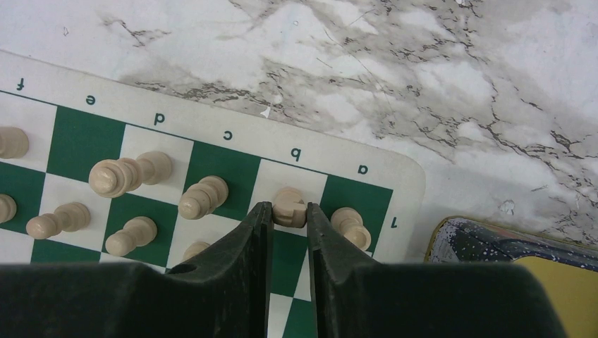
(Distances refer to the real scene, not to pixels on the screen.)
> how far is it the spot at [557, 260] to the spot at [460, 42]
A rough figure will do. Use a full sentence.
A straight line from the spot at [557, 260] to the spot at [460, 42] would be 11 cm long.
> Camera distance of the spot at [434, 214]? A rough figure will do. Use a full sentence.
The distance between the lens and the spot at [434, 214] is 17 cm.
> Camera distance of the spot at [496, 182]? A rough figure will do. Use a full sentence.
Looking through the camera, the spot at [496, 182] is about 17 cm away.
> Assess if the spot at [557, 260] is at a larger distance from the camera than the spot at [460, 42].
no
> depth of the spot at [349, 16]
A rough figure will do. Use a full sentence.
The camera is separated from the spot at [349, 16] by 16 cm.
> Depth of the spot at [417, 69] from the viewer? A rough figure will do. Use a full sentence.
The spot at [417, 69] appears at a camera distance of 16 cm.
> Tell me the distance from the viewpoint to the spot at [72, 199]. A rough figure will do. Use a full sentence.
The spot at [72, 199] sits 17 cm from the camera.
